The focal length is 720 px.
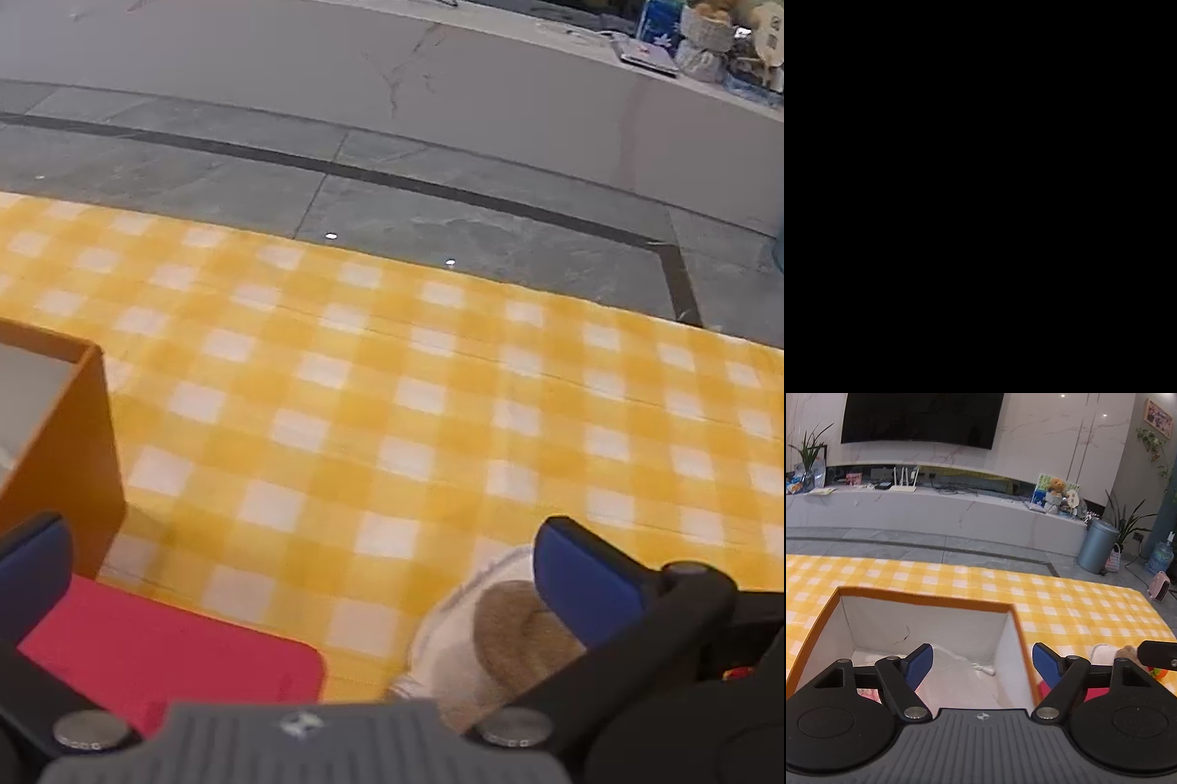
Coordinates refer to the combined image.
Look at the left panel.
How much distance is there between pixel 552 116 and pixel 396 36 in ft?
1.29

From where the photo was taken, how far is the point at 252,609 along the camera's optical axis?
0.33m

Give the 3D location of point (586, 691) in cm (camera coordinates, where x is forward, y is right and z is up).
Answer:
(6.6, 2.0, -3.0)

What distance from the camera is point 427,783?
53 mm

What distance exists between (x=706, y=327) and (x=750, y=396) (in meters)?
0.88

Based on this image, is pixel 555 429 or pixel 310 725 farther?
pixel 555 429

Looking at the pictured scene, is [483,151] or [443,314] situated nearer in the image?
[443,314]

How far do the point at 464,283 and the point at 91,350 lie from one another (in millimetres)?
326

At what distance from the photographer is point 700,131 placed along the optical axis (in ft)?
4.86

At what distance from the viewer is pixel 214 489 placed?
37.8cm

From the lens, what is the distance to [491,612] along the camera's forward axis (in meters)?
0.26

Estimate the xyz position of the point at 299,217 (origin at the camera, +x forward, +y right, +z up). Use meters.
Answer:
(1.334, -0.174, 0.331)

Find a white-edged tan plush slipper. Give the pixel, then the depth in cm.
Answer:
(495, 631), 25.9 cm

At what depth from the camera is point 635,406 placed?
47.4 centimetres

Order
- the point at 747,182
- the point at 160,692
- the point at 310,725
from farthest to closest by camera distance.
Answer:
1. the point at 747,182
2. the point at 160,692
3. the point at 310,725

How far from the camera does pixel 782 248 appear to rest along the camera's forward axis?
1527mm

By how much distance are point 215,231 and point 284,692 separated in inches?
16.92

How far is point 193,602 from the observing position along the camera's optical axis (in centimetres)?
32.9
